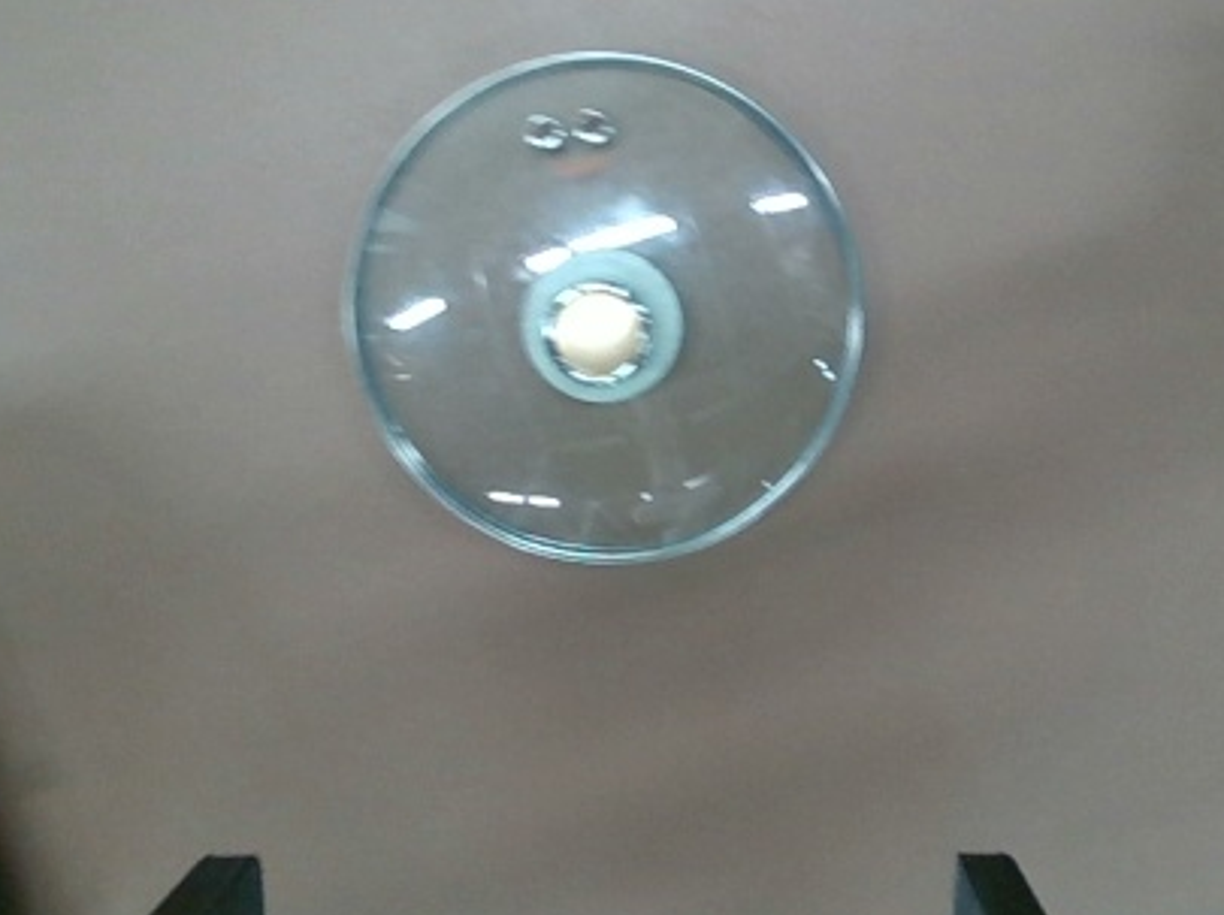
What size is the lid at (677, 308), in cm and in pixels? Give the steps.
True size ≈ 24.0 cm
Edges: (346, 308), (859, 308)
Size in pixels = 859 - 346 = 513 px
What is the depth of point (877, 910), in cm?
62.7
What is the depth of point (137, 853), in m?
0.610
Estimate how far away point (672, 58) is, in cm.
52.8
